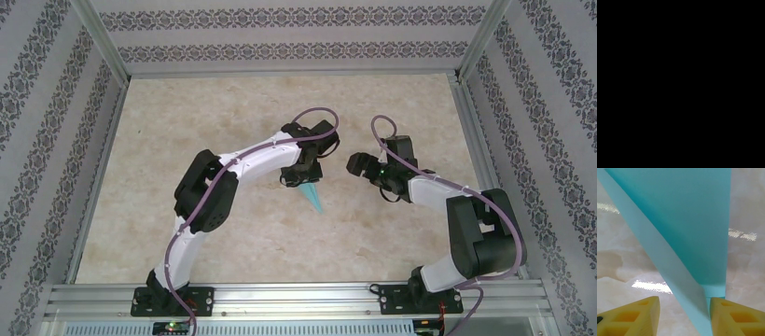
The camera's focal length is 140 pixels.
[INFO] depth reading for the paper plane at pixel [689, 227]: 106 mm
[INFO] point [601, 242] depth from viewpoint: 111 mm
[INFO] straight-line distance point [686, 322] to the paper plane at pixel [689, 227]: 91 mm
